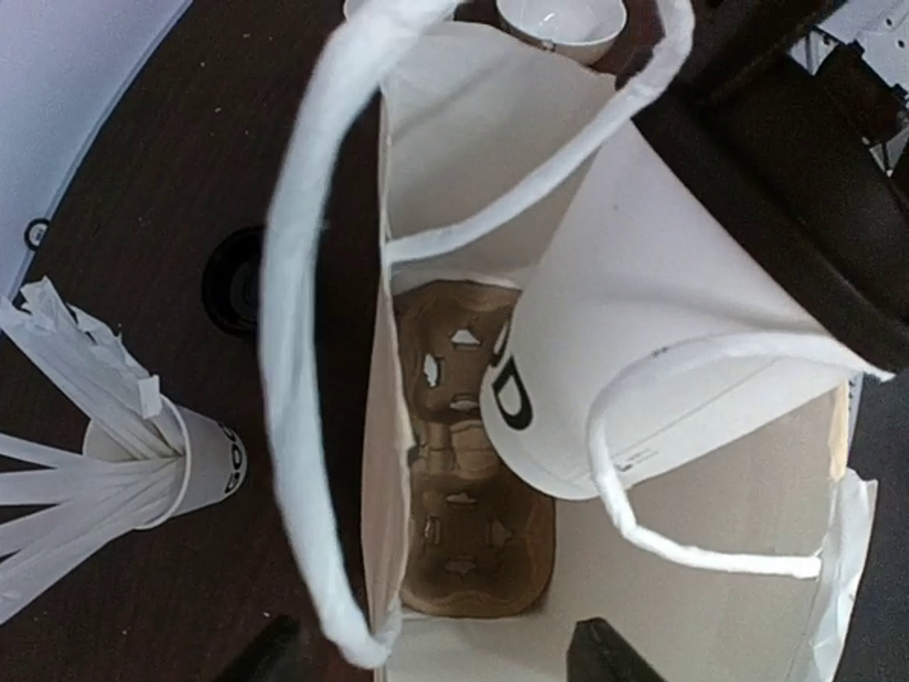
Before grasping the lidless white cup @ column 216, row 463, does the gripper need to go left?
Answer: Yes.
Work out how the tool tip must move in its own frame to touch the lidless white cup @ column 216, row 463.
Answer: 0.149 meters left, 0.095 meters down, 0.203 meters forward.
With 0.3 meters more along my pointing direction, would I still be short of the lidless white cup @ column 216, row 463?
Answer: No.
